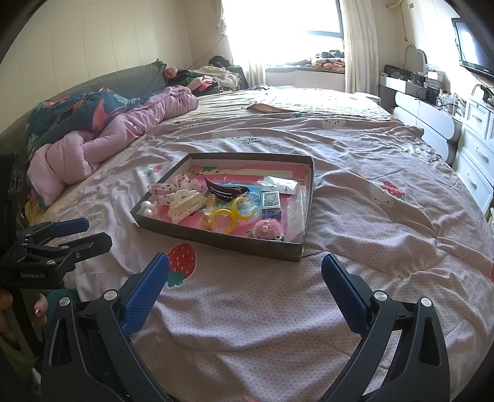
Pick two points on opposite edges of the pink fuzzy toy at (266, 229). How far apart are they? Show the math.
True span ≈ 3.8 cm
Edges: (253, 229), (282, 229)
Span in the image = 282 - 253 = 29 px
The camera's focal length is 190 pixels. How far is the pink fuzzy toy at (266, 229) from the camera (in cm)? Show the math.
Depth = focal length × true span / span in the image = 190 × 3.8 / 29 = 24.9 cm
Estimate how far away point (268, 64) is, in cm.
234.4
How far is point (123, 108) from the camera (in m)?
0.799
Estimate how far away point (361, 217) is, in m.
0.265
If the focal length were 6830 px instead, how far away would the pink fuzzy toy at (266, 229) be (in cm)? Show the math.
Depth = focal length × true span / span in the image = 6830 × 3.8 / 29 = 895.0 cm
